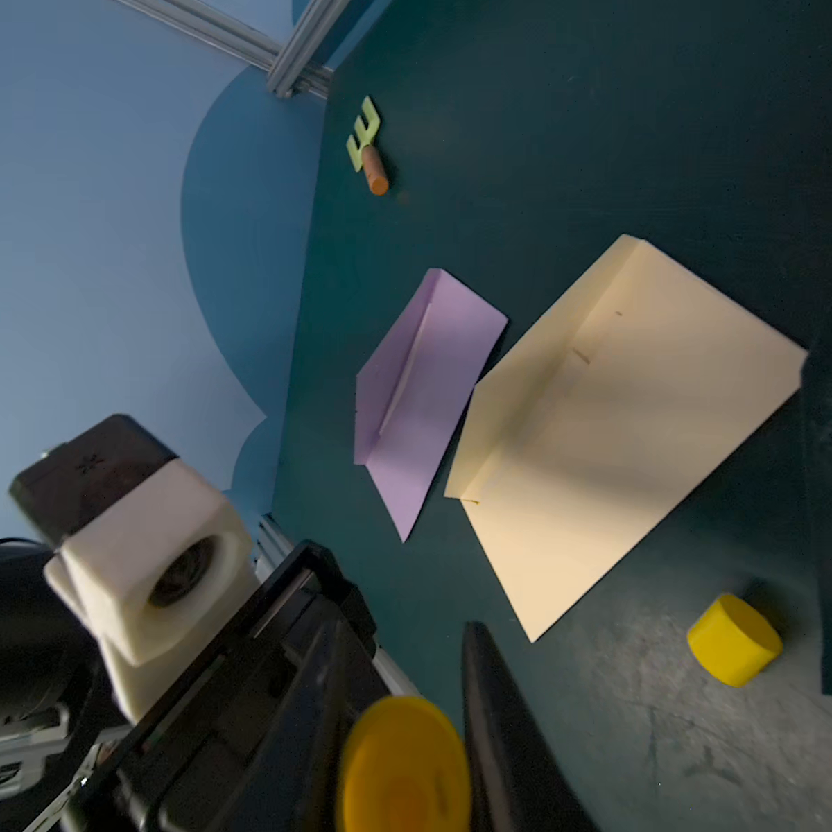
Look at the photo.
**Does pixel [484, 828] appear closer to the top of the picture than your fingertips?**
Nope.

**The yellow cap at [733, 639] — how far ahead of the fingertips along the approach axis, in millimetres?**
That'd be 70 mm.

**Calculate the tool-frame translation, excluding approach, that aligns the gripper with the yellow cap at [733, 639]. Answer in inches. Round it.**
The in-plane displacement from the gripper axis to the yellow cap at [733, 639] amounts to 5 in to the right and 3 in down.

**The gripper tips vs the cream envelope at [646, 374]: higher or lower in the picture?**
In the picture, the gripper tips appear lower than the cream envelope at [646, 374].

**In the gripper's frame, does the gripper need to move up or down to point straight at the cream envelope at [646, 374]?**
In the gripper frame, pointing straight at the cream envelope at [646, 374] requires the gripper to move down.

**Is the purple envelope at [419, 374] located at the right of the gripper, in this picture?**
Yep

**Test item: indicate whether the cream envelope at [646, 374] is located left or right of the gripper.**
I'm going with right.

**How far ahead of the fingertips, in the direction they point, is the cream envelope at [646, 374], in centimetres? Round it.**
18 cm along the approach axis.

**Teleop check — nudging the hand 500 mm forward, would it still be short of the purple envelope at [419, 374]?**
Nope

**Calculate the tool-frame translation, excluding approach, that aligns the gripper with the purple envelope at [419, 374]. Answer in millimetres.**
It's 21 mm to the right and 99 mm down.

